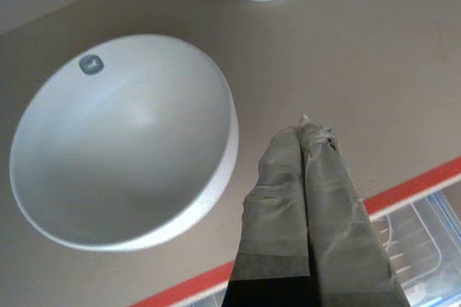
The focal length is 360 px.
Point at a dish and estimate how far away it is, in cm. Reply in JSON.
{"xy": [122, 142], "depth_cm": 22.1}
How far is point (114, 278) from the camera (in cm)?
21.7
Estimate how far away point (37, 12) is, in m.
0.315
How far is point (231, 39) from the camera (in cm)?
27.1
